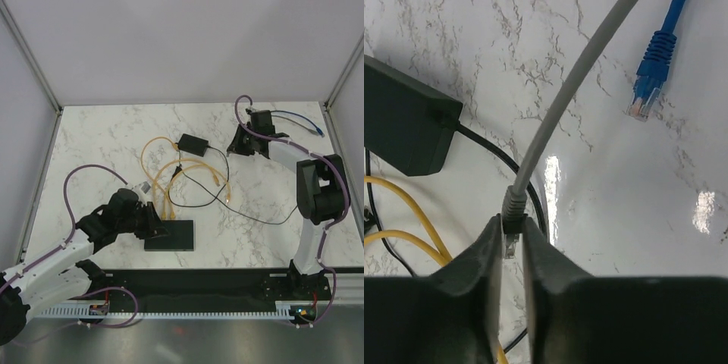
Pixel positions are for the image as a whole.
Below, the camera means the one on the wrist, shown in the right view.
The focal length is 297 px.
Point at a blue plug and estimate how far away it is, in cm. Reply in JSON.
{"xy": [650, 83], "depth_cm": 15.0}
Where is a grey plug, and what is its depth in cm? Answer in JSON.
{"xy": [513, 206], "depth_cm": 13.6}
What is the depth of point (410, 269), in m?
0.274
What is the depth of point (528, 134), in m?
0.198
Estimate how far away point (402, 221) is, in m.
0.268
